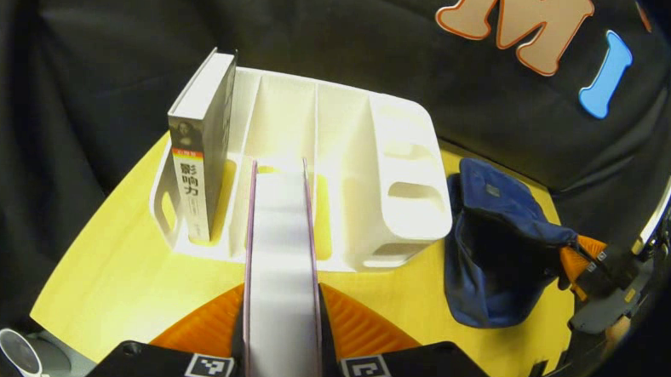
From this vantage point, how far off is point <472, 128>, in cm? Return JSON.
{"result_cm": 59.5}
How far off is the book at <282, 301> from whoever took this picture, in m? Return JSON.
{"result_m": 0.113}
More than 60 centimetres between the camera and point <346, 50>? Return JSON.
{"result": false}
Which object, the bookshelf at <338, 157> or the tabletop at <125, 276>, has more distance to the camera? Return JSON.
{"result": "bookshelf"}
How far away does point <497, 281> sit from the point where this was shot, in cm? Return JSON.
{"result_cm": 36.3}
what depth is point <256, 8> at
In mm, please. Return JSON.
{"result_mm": 381}
